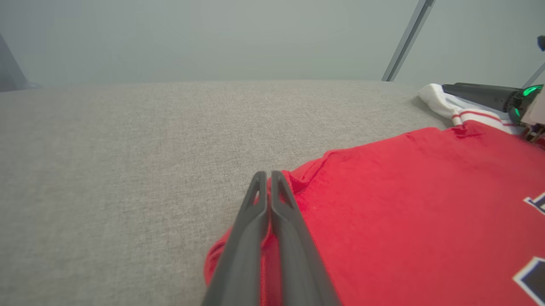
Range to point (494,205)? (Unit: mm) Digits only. 133
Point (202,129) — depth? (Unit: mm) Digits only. 169
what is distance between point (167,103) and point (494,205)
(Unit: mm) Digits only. 266
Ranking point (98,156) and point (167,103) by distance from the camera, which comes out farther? point (167,103)
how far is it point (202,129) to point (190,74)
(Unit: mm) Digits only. 364
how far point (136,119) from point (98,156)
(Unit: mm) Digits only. 46
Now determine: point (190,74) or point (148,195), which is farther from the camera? point (190,74)
